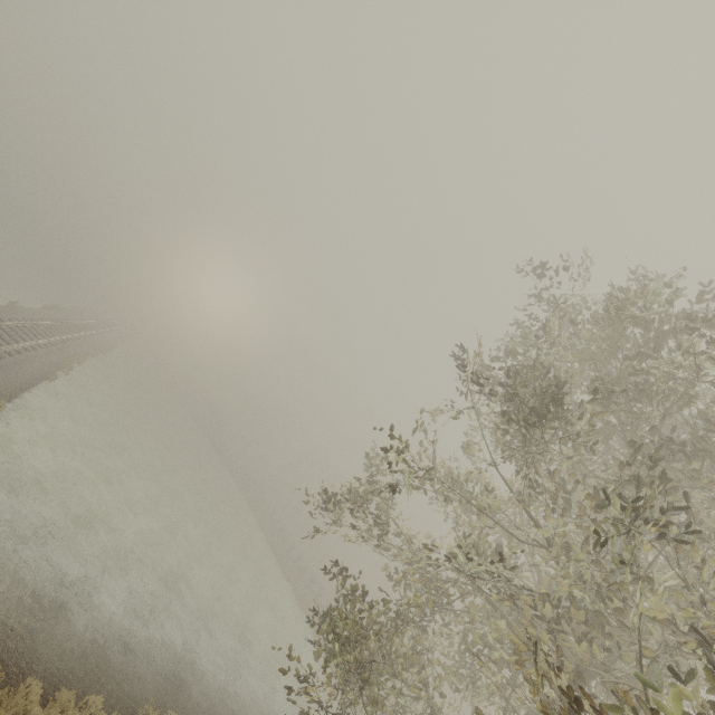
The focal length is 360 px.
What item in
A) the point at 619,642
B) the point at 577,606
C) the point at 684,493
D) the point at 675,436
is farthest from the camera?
the point at 675,436

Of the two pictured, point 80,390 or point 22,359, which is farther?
point 80,390

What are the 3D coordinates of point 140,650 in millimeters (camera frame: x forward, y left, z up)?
(11977, 7280, -9825)

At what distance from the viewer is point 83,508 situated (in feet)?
52.6

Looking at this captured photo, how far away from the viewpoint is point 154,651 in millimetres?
12508

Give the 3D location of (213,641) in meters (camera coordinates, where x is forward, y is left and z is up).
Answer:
(16.19, 6.50, -12.87)

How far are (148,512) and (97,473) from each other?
12.1 feet

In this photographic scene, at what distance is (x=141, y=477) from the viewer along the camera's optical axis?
2506 centimetres

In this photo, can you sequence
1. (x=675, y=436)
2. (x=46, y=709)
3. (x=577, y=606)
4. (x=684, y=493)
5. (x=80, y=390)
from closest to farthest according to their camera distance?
(x=684, y=493) < (x=577, y=606) < (x=675, y=436) < (x=46, y=709) < (x=80, y=390)

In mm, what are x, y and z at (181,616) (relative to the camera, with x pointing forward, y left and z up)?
(15664, 7710, -11332)

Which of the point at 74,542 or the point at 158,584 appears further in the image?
the point at 158,584

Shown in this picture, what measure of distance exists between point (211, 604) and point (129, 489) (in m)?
8.52

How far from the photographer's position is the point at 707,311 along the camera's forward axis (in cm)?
760

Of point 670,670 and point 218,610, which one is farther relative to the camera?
point 218,610

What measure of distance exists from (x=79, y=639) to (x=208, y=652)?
667 centimetres

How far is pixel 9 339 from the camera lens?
67.8 feet

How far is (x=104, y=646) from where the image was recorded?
10906 mm

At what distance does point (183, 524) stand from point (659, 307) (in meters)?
28.0

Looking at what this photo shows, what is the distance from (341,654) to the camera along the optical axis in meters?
7.10

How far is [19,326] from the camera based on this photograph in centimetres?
2341
